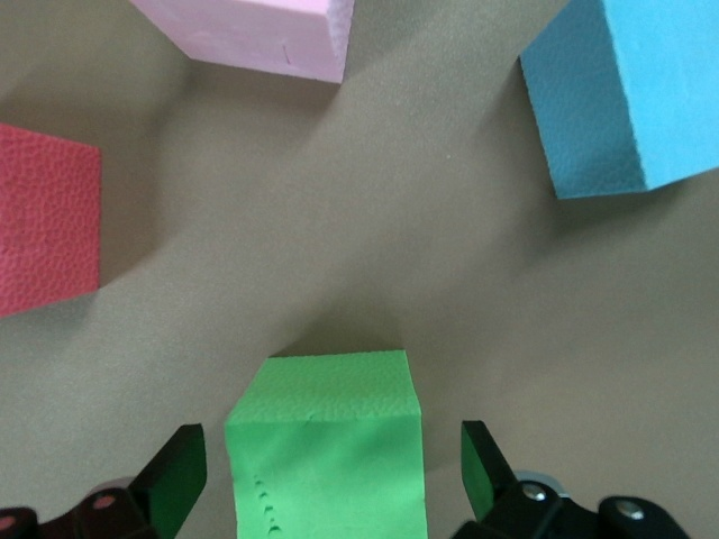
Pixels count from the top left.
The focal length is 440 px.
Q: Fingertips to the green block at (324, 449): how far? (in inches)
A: 1.4 in away.
